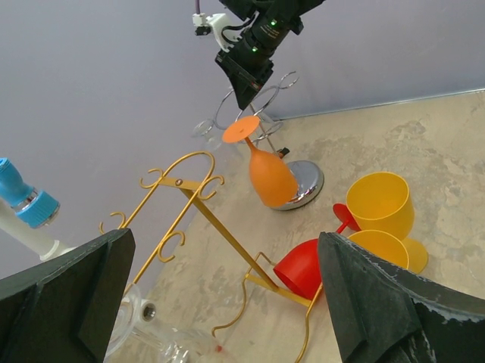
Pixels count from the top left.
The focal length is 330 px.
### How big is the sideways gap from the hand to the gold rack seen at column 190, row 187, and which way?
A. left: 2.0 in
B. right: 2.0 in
A.

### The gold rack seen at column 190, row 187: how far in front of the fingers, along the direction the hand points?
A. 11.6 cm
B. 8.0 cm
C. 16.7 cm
C.

